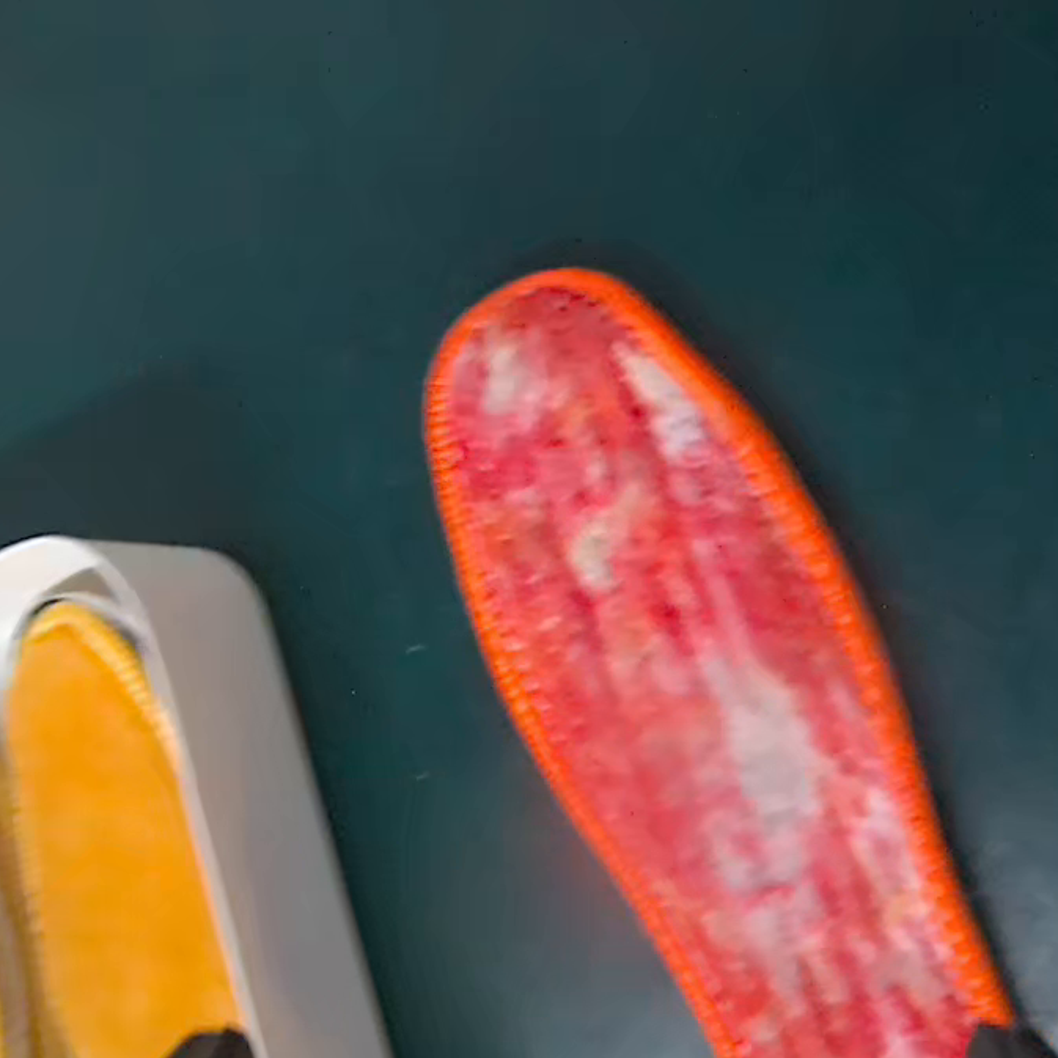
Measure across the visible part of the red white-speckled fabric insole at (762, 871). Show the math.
Actual size ≈ 6.0 cm
Edge pixels: (648, 928), (925, 792)
Apparent size = sqrt((925 - 648)^2 + (928 - 792)^2) = 309 px
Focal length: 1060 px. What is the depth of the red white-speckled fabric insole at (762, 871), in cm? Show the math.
Distance = focal length * actual size / apparent size = 1060 * 6.0 / 309 = 20.6 cm
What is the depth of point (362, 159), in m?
0.236
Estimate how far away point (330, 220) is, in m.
0.241
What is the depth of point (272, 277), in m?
0.249
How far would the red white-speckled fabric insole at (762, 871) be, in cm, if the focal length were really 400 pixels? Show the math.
Distance = focal length * actual size / apparent size = 400 * 6.0 / 309 = 7.8 cm
